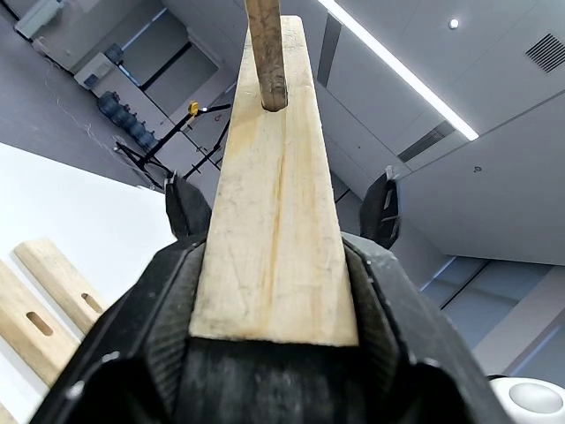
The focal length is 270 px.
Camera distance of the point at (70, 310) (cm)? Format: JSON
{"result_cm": 30.9}
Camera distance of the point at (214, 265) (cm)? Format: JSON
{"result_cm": 7.3}
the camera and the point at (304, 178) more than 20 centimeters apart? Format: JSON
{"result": false}
